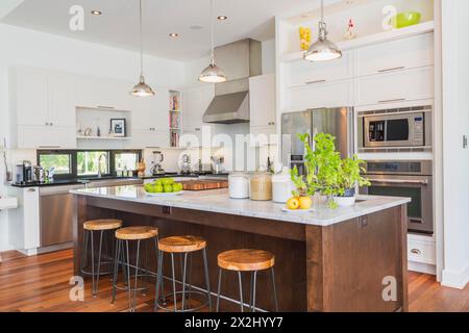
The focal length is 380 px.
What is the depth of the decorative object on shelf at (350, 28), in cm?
428.7
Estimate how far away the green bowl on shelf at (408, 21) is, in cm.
384.3
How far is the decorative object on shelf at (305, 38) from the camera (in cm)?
467.2
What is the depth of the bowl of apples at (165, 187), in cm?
312.1
